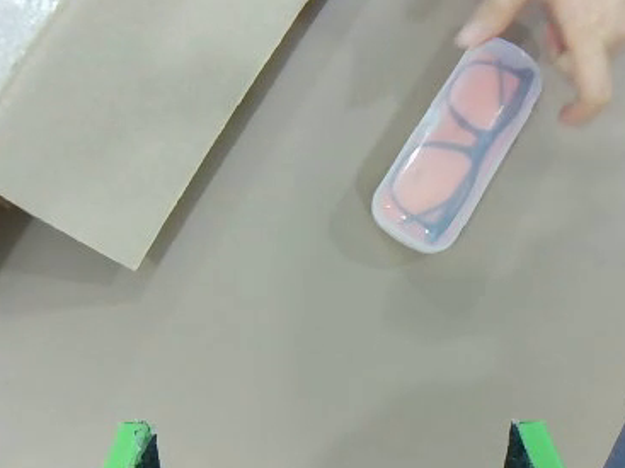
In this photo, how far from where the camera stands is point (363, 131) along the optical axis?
0.41 meters

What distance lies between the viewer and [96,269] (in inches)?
15.36

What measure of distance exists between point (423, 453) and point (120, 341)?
0.701ft

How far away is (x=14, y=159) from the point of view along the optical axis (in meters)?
0.31

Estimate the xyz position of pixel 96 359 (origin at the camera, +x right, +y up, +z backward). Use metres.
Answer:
(-0.143, -0.080, -0.382)

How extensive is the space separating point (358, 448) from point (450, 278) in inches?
5.09

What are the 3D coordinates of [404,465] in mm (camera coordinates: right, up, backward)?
(59, -154, -386)

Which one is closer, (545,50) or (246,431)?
(246,431)

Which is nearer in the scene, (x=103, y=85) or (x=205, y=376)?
(x=103, y=85)

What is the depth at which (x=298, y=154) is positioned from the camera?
410 millimetres

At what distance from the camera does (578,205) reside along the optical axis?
420 millimetres

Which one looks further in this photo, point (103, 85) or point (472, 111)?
point (472, 111)

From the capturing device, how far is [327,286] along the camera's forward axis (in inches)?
15.71

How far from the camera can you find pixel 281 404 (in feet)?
1.27

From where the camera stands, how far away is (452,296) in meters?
0.40

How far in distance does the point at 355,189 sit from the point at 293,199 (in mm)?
41

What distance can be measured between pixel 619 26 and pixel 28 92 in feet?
1.11

